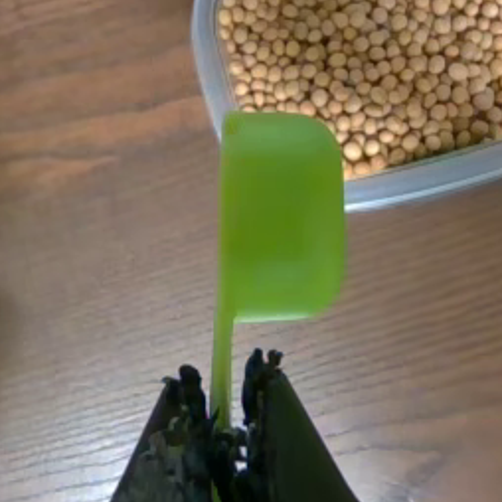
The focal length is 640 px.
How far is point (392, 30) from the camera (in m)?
0.265
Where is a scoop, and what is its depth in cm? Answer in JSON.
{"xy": [281, 232], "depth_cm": 10.5}
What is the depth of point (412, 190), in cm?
24.2
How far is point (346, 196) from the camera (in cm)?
24.2
